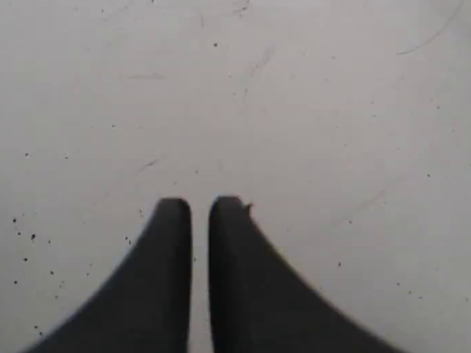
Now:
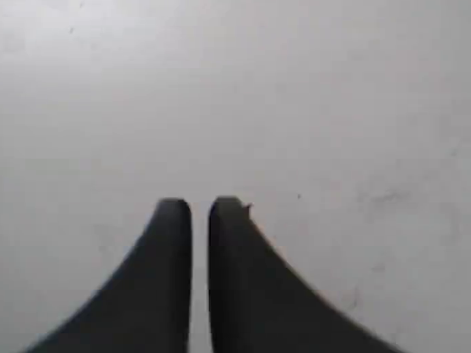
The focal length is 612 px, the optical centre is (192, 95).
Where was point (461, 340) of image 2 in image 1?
[337, 57]
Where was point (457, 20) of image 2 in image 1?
out of view
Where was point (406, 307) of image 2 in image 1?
[291, 24]
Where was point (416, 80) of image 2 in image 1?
out of view
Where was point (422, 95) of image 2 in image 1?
out of view
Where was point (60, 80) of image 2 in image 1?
out of view
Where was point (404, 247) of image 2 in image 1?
out of view
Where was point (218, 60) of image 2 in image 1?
out of view
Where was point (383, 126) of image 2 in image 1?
out of view
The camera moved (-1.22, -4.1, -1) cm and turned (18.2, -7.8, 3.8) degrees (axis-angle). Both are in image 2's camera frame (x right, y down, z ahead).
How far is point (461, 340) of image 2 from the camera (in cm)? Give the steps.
In image 1: (337, 57)
Lens distortion: small
Without the rotation = (337, 57) rotated by (-18.2, 7.8, -3.8) degrees = (439, 244)
Shift in y = 244 − 340 = -96 px
Pixels from centre = 244 − 95 = 149 px
Depth = (focal length × move down − pixels from centre × move ahead) ÷ shift = (612 × (-4.1) − 149 × (-1)) ÷ (-96) = (-2509.2 − (-149)) ÷ (-96) = -2360.2 ÷ (-96) = 24.6 cm
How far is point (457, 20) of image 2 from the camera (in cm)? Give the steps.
In image 1: out of view, so can't triangulate
Depth by eye ≈ 28.5 cm
